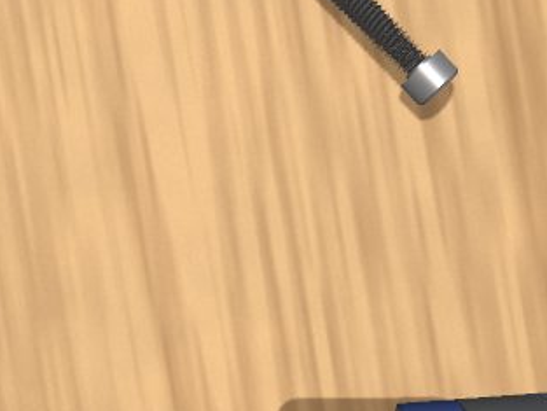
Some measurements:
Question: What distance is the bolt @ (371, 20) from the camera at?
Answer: Estimated at 0.150 metres.

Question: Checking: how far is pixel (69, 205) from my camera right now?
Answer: That's 0.159 metres.

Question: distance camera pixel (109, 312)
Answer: Its depth is about 0.159 metres.

